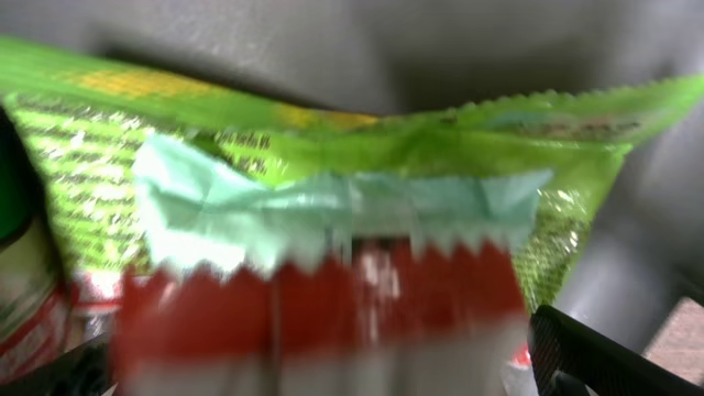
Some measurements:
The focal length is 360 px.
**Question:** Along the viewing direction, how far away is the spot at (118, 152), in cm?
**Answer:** around 8 cm

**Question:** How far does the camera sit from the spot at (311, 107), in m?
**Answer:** around 0.09 m

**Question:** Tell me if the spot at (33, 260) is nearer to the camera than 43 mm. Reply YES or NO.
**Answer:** NO

